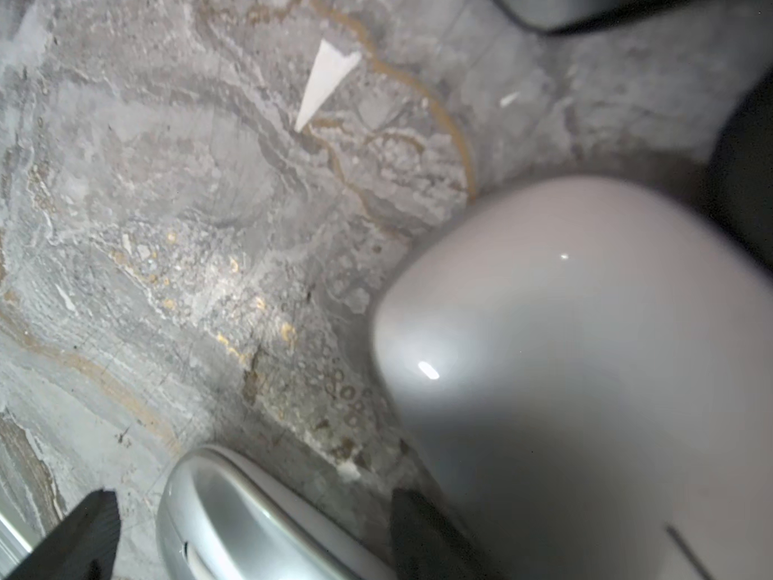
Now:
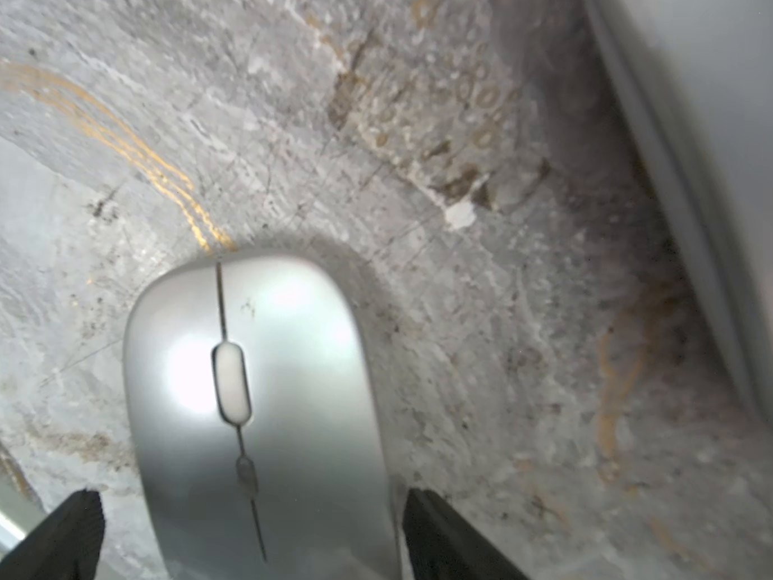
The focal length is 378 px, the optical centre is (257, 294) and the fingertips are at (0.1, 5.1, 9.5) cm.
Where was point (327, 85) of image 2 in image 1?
[239, 377]
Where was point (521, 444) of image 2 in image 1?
out of view
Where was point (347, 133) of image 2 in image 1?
[257, 408]
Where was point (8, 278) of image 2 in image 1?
[78, 472]
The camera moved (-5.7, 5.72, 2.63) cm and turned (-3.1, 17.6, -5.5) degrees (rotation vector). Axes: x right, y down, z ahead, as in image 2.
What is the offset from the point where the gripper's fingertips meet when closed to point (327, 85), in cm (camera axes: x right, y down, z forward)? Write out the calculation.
Match in image 1: (239, 377)
Lens distortion: small, but non-square pixels can throw off triangulation
Depth ≈ 8.2 cm
Right of the camera ≈ 1.5 cm
Down from the camera ≈ -4.2 cm
Offset = (right, down, depth) - fingertips = (1.5, -4.2, 8.2) - (0.1, 5.1, 9.5) = (1.4, -9.3, -1.3) cm
Between the fingers? no
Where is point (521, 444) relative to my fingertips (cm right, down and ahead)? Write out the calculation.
Match in image 1: out of view, so can't triangulate
Depth ≈ 9.2 cm
Right of the camera ≈ 6.5 cm
Down from the camera ≈ 3.4 cm
Offset = (right, down, depth) - fingertips = (6.5, 3.4, 9.2) - (0.1, 5.1, 9.5) = (6.4, -1.7, -0.3) cm
Between the fingers? no
